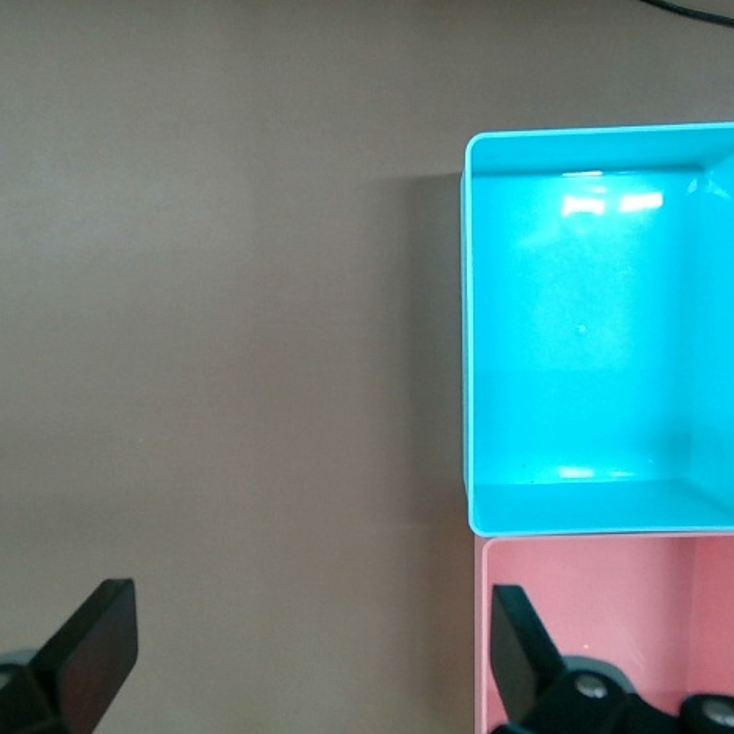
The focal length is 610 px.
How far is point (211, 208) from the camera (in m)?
0.563
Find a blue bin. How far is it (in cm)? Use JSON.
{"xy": [623, 245], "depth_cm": 55.3}
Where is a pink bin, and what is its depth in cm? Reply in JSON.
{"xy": [672, 608], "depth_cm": 59.9}
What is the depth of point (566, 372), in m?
0.571
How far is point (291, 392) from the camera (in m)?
0.585
